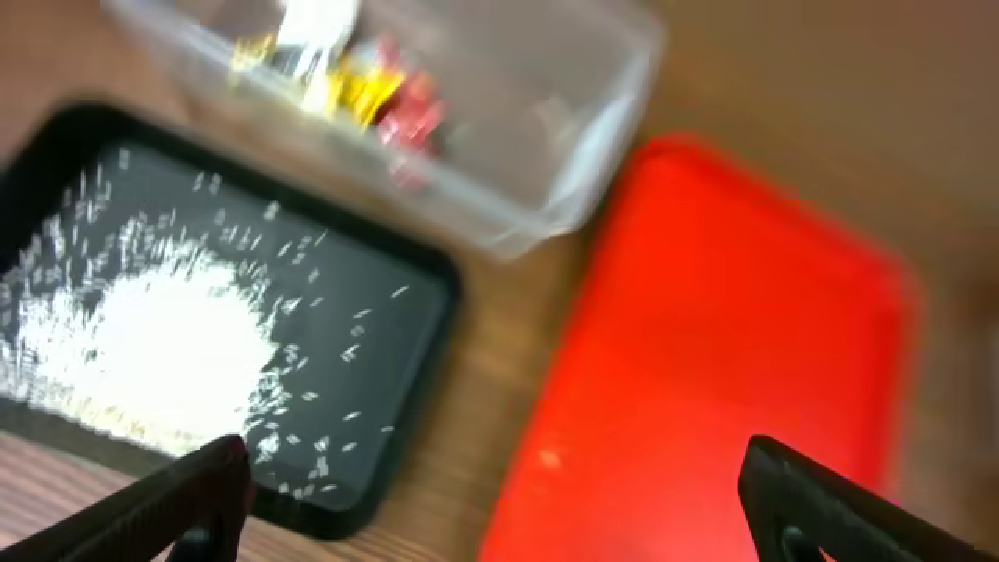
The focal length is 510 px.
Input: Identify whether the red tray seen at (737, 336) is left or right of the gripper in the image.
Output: Right
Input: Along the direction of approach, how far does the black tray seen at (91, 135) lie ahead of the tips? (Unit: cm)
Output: 26.5 cm
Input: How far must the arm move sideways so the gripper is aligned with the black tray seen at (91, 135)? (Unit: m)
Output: 0.268 m left
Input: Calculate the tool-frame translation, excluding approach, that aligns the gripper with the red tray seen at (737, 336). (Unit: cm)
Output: 19.6 cm right, then 15.2 cm down
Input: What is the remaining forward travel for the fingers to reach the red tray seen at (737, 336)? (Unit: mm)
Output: 285 mm
